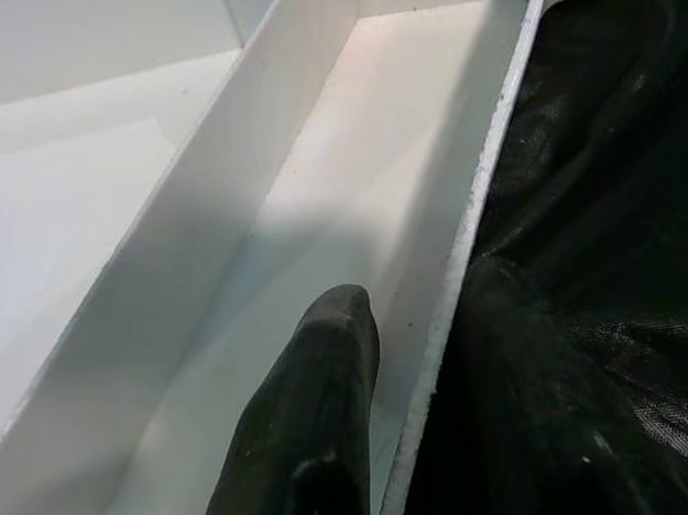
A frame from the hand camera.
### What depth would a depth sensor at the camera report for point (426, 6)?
17.9 cm.

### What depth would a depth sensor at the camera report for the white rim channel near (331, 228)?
14.1 cm.

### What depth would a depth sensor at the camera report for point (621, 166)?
13.0 cm.

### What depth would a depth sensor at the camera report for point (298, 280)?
13.5 cm.

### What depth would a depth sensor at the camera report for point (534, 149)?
13.6 cm.

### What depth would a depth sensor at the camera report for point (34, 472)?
9.5 cm.

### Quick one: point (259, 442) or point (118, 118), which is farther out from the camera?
Point (118, 118).

